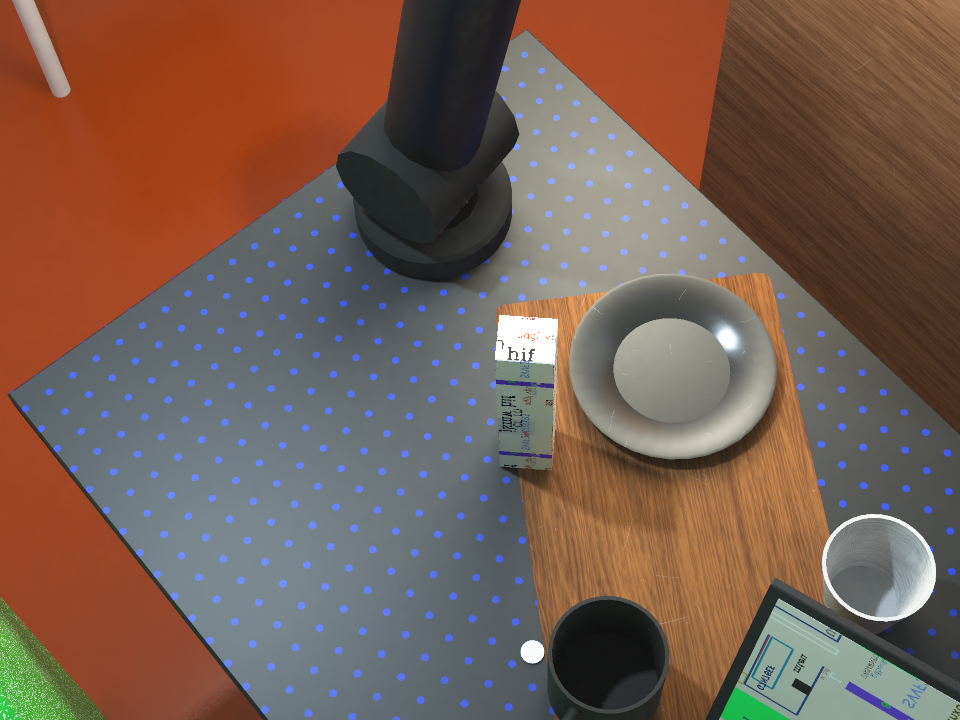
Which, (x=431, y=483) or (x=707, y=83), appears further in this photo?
(x=707, y=83)

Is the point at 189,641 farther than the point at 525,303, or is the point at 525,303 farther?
the point at 189,641

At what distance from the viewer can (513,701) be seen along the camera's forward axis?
134.4 centimetres

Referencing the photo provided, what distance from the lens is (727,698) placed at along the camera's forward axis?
1250 mm

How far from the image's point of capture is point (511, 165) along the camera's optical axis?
156.6 cm

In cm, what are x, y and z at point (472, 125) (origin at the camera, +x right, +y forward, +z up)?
(-0.6, 134.2, 18.5)

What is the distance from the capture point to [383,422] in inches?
57.26

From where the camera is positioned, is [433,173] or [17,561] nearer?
[433,173]

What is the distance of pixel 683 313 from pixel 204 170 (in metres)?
1.193

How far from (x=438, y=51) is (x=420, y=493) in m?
0.390

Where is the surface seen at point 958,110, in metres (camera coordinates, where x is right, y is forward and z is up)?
(0.478, 1.704, 0.249)

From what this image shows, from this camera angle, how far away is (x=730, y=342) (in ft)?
4.822

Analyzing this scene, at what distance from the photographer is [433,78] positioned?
126.0cm

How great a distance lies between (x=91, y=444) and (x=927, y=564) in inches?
27.38

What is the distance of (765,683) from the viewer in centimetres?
121.6

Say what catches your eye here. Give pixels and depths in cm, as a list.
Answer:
- coin (532, 652): 135.9 cm
- box (526, 391): 129.4 cm

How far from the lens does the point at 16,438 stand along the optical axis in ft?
7.599

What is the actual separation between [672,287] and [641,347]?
6.2cm
